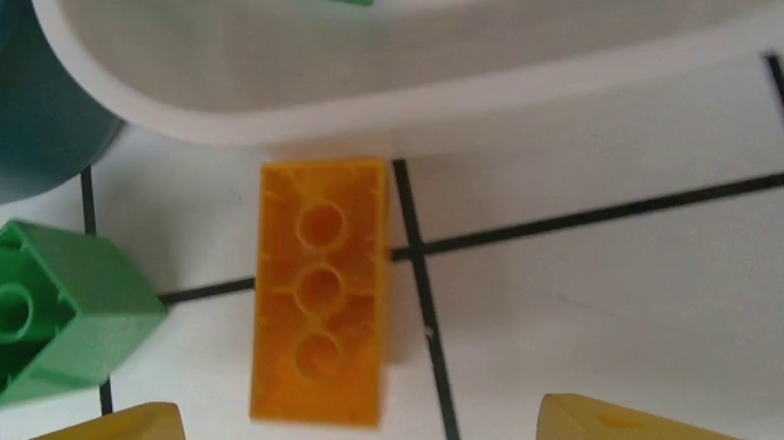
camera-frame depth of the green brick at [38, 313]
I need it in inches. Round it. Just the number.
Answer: 5
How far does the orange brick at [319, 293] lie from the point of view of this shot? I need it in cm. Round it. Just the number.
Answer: 13
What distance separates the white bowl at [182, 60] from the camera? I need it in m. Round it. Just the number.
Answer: 0.15
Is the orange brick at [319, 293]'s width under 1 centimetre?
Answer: no
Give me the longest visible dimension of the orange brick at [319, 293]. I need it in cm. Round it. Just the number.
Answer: 6
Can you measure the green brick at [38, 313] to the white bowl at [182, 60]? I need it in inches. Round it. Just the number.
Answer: 3
